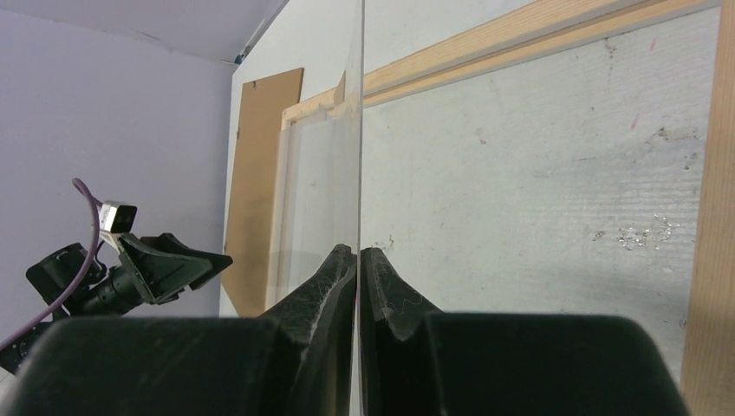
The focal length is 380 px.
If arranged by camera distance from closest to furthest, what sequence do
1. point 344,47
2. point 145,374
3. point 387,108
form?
point 145,374 < point 387,108 < point 344,47

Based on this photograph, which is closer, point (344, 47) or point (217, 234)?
point (344, 47)

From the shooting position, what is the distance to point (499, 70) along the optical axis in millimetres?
223

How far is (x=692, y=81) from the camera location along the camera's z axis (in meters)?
0.144

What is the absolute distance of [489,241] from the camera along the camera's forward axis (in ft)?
0.723

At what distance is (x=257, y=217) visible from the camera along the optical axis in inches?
23.51

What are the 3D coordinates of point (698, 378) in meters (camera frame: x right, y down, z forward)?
(0.122, 0.062, 0.136)

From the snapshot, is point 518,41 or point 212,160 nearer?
point 518,41

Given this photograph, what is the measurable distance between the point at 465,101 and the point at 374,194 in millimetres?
114

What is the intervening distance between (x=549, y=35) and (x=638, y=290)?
129 mm

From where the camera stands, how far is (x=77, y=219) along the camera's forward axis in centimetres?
70.1

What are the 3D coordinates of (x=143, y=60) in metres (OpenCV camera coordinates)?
(-0.454, -0.302, 0.764)

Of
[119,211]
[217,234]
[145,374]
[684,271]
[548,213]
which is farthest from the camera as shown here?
[217,234]

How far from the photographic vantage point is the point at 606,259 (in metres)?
0.166

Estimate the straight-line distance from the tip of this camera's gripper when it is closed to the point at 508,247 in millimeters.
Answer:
103

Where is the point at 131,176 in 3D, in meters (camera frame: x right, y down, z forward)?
(-0.469, -0.063, 0.750)

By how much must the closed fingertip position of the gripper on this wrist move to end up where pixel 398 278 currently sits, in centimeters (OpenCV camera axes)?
(1.2, 0.2, -4.4)

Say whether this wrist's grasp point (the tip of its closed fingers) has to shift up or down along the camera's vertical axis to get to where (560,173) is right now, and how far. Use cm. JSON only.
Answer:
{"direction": "up", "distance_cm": 3.5}

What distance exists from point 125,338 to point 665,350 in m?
0.184

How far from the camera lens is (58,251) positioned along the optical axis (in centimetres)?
50.1

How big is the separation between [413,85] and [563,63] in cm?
11.4

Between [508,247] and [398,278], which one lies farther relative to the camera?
[508,247]

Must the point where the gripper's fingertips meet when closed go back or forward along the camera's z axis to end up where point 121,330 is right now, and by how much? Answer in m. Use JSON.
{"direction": "back", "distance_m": 0.117}

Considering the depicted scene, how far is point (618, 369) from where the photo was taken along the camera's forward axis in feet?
0.100

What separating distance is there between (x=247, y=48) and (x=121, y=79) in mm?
257

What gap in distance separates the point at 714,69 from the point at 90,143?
34.52 inches

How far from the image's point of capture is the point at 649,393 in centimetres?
2.9
